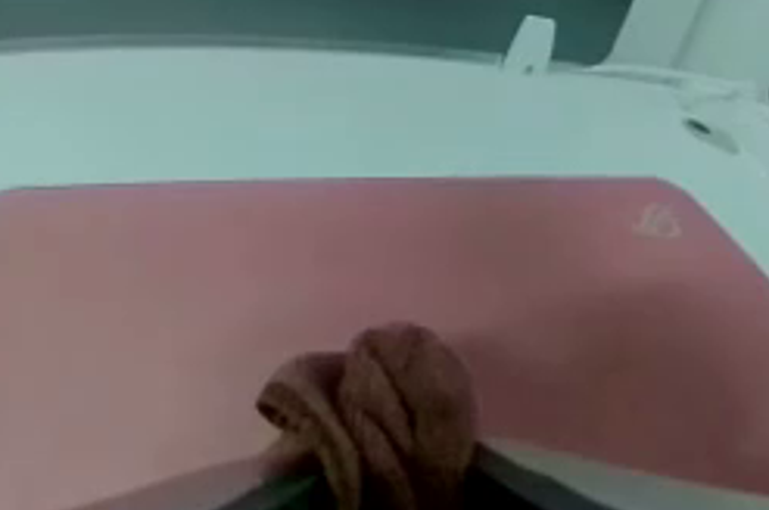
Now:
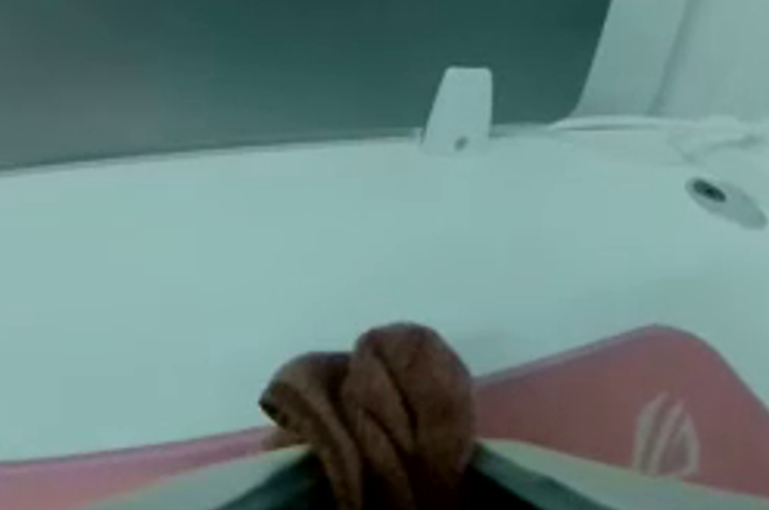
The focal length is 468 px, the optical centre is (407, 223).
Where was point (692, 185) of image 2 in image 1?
[687, 121]
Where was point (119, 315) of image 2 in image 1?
[340, 125]
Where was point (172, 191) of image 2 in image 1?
[346, 70]
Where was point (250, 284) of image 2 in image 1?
[415, 121]
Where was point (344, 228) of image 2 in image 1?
[462, 103]
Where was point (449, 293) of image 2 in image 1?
[531, 142]
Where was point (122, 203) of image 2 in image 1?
[314, 73]
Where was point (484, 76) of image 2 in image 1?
[549, 24]
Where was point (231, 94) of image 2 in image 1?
[388, 13]
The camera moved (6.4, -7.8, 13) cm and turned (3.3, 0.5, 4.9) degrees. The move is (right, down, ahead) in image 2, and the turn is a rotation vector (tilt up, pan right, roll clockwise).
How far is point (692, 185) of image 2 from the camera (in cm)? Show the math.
In image 1: (687, 121)
Lens distortion: too large to triangulate
Depth: about 32.8 cm
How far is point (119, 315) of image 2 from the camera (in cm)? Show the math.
In image 1: (340, 125)
Lens distortion: too large to triangulate
Depth: about 16.7 cm
